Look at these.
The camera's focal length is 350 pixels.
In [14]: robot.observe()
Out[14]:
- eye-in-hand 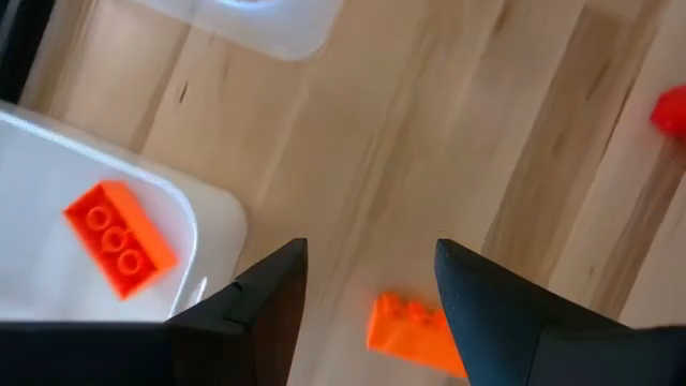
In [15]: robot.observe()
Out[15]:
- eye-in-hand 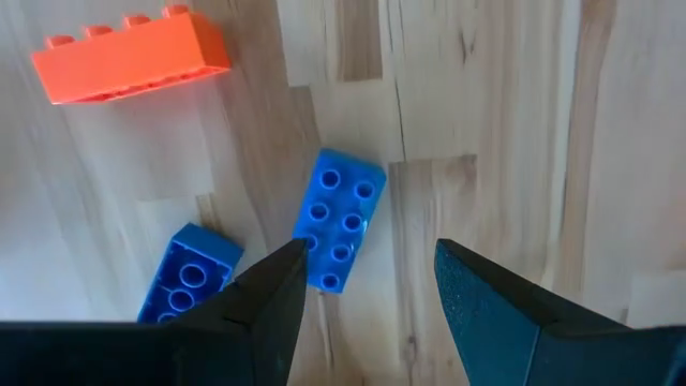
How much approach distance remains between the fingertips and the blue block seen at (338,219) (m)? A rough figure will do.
0.05

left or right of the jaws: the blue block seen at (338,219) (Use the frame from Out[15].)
left

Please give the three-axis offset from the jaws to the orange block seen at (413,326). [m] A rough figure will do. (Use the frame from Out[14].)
0.02 to the right; 0.07 down; 0.05 forward

